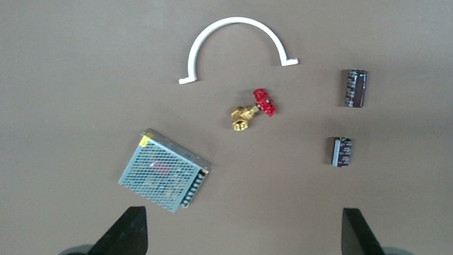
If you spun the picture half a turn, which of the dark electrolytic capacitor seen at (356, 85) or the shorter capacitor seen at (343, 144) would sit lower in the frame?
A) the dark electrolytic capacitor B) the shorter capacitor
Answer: A
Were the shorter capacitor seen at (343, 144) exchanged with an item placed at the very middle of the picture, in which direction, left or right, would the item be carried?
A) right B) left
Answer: A
